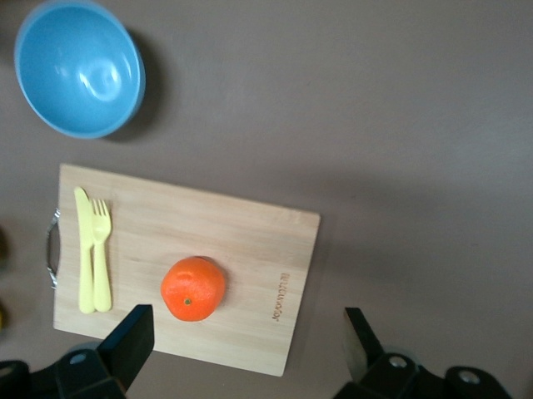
Q1. I need the width of the orange. (in cm) No need to be exact. Return JSON.
A1. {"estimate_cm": 7}

Q2. What's the camera depth reading for the orange (cm)? No need to be exact. Return JSON.
A2. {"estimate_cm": 37}

